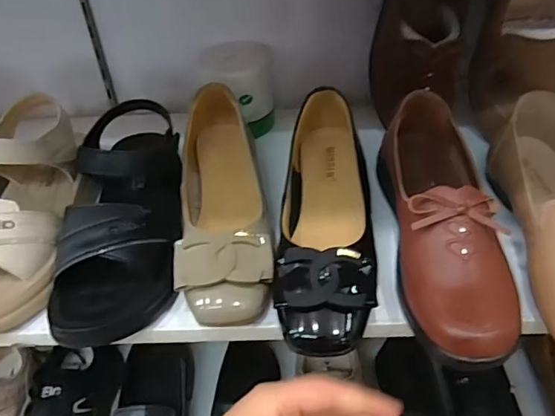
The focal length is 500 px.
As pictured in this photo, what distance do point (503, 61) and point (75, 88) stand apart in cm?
47.7

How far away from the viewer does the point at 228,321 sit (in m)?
0.360

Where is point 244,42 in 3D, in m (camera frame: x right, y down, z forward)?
(-0.035, -0.178, 0.534)

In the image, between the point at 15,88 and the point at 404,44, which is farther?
the point at 15,88

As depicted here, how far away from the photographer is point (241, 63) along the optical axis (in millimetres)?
519

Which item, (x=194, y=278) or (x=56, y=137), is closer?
(x=194, y=278)

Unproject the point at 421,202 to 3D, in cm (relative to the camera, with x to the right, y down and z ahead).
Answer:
(10.3, -0.4, 35.5)

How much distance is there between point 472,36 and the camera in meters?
0.491

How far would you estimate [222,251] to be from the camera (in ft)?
1.175

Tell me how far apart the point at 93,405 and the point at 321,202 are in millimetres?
404

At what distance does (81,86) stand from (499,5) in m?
0.469

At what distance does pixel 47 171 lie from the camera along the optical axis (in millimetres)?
471

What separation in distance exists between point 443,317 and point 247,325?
139 mm

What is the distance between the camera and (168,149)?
469 mm

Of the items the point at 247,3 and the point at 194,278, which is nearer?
the point at 194,278

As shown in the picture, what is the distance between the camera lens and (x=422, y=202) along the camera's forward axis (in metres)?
0.354

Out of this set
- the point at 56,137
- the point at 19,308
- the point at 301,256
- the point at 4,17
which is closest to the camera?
the point at 301,256

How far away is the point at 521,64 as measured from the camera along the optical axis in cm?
46.0

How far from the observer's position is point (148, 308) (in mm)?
365

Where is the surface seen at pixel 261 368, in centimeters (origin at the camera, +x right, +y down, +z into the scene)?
(-2.1, 20.3, 63.2)

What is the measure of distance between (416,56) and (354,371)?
37.1 centimetres

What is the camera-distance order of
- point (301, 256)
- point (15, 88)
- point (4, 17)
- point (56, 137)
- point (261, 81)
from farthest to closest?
point (4, 17) → point (15, 88) → point (261, 81) → point (56, 137) → point (301, 256)

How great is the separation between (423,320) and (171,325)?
0.610 ft
